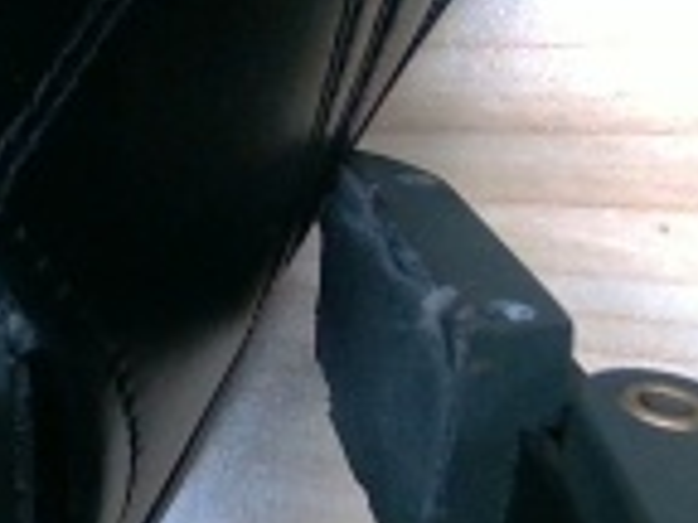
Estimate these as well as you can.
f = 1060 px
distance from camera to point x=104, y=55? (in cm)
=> 8.2 cm
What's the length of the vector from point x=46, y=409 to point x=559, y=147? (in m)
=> 0.093 m
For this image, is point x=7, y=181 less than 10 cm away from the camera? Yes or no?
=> yes
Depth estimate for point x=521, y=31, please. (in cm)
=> 14.8 cm
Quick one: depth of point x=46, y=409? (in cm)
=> 7.8 cm
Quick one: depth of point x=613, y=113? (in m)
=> 0.150 m
